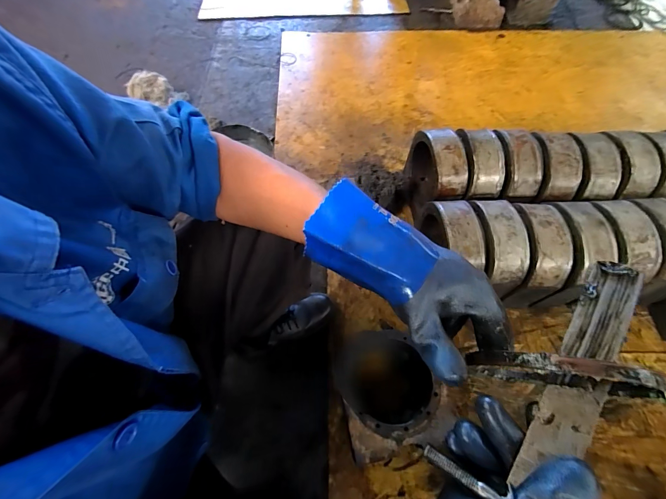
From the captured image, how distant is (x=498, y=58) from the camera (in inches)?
56.97

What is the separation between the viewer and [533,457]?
22.7 centimetres

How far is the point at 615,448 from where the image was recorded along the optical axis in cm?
72.2

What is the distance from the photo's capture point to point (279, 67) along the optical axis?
4.547ft

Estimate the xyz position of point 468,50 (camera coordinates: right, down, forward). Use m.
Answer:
(0.631, -0.927, 1.457)

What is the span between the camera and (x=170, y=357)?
10.97 inches

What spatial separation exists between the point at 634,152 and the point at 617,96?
0.77 m

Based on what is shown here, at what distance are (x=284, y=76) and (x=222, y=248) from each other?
120.3 centimetres

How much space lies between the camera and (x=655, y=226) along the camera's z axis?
0.72m

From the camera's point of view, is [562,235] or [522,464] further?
[562,235]

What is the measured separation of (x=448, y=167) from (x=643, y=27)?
1817 millimetres

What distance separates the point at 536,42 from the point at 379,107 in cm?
91.7

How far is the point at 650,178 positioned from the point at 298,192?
0.99 metres

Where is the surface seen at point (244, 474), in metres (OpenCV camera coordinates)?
(-0.191, 0.486, 0.675)

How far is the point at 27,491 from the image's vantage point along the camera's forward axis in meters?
0.16

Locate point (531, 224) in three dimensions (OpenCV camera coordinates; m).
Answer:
(0.455, -0.057, 0.717)

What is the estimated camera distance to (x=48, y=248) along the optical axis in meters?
0.18

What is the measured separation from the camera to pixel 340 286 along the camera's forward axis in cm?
88.9

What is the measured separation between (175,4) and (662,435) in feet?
8.56

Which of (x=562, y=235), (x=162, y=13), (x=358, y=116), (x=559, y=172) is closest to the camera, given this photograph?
(x=562, y=235)

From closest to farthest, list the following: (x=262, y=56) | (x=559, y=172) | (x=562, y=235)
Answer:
(x=562, y=235) → (x=559, y=172) → (x=262, y=56)

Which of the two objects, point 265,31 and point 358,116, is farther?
point 265,31

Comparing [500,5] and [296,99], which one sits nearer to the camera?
[296,99]
